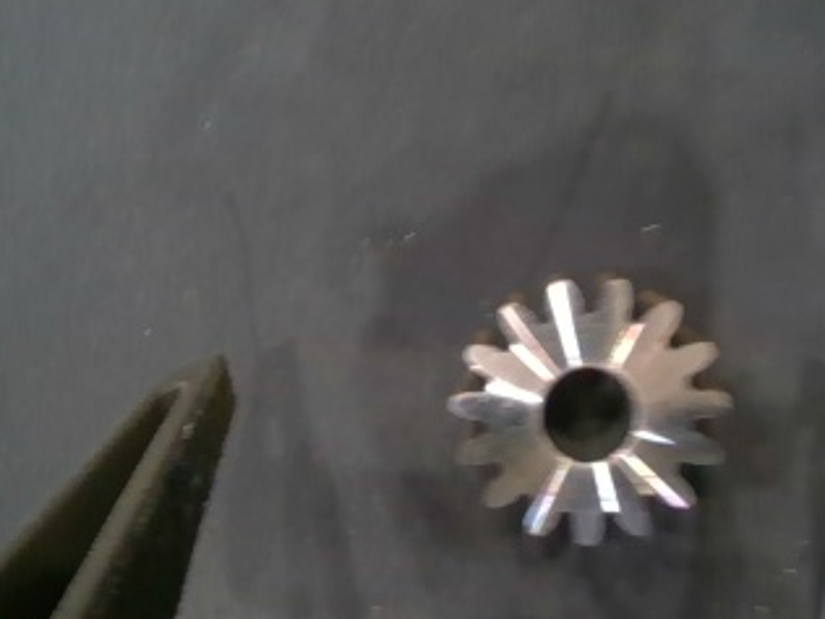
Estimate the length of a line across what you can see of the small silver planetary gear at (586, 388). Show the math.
Real span ≈ 4.1 cm
Endpoints: (565, 281), (612, 514)
Apparent span = √((612 − 565)² + (514 − 281)²) = 238 px
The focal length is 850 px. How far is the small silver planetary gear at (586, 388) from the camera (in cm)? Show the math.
Depth = focal length × real span ÷ apparent span = 850 × 4.1 ÷ 238 = 14.6 cm
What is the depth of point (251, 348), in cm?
15.8
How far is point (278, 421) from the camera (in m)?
0.161
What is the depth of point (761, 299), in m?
0.150
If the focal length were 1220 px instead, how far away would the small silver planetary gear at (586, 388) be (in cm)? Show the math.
Depth = focal length × real span ÷ apparent span = 1220 × 4.1 ÷ 238 = 21.0 cm
